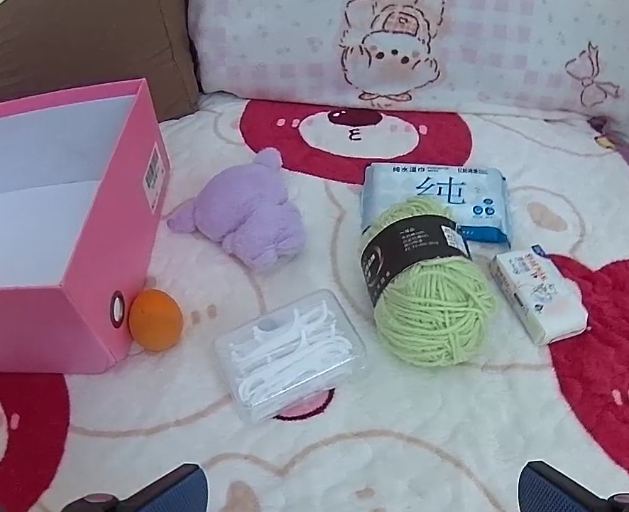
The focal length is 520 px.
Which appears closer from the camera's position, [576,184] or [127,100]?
[127,100]

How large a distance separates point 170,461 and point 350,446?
0.116 meters

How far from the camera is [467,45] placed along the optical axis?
47.7cm

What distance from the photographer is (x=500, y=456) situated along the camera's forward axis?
0.976ft

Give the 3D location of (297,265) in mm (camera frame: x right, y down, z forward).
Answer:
(-13, 7, 406)

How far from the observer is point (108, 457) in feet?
1.026

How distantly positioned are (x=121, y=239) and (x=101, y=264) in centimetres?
3.5

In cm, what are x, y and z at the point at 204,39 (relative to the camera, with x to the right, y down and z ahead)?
(-11.0, -21.8, 49.1)

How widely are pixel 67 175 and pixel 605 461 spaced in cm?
51.2

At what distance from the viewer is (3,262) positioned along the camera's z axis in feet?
1.388

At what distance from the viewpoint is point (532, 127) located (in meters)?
0.510

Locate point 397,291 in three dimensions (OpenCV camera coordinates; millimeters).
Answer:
(50, 21, 317)

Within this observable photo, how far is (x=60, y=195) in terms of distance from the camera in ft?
1.541

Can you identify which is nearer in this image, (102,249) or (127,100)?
(102,249)

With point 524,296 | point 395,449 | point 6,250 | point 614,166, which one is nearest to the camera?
point 395,449

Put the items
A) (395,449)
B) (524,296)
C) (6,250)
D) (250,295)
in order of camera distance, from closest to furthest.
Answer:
(395,449) < (524,296) < (250,295) < (6,250)

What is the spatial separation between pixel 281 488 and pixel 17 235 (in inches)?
13.41

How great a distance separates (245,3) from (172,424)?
37.4cm

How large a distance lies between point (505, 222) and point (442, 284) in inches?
5.22

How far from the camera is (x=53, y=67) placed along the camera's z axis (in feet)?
1.460

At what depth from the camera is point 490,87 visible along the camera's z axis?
505 mm

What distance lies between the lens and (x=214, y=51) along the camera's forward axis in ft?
1.628
